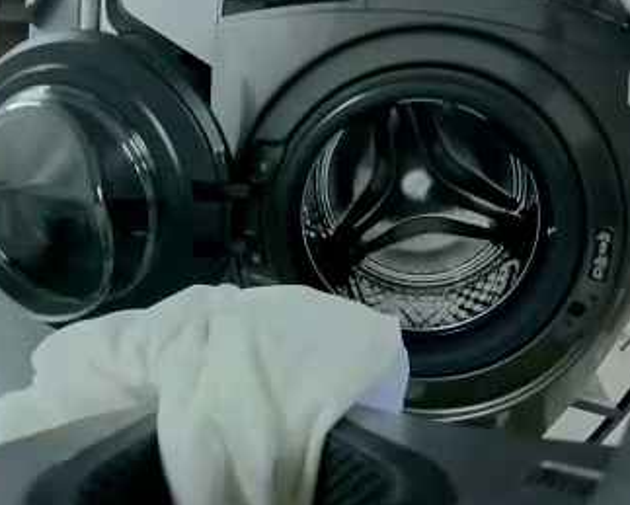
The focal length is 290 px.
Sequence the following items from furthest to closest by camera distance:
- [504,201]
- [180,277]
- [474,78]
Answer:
[504,201]
[180,277]
[474,78]

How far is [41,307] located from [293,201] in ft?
1.322

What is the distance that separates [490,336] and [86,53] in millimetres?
615

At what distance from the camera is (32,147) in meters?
0.212

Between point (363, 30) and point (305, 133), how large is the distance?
134 mm

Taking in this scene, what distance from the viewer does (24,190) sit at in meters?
0.216

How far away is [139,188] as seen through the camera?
0.295 metres

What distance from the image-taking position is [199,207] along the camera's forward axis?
34.5cm

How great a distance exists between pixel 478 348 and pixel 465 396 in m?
0.080

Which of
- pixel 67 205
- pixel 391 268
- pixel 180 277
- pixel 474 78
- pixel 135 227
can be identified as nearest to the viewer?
pixel 67 205

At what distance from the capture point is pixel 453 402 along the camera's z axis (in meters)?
0.404

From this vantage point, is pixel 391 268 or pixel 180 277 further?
pixel 391 268

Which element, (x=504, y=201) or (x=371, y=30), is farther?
(x=504, y=201)

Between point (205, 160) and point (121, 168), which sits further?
point (205, 160)

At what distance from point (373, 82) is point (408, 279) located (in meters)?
0.618

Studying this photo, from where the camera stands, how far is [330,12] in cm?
27.7

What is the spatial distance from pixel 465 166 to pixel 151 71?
0.684 m

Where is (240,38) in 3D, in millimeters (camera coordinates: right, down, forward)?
(-80, -278, 320)

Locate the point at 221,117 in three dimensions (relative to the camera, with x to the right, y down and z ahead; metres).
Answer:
(-0.119, -0.184, 0.361)

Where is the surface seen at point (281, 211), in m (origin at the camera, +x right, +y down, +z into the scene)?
(-0.044, -0.056, 0.398)

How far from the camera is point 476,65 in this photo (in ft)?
0.865

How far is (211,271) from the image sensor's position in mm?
395

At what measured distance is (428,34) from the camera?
0.262 metres
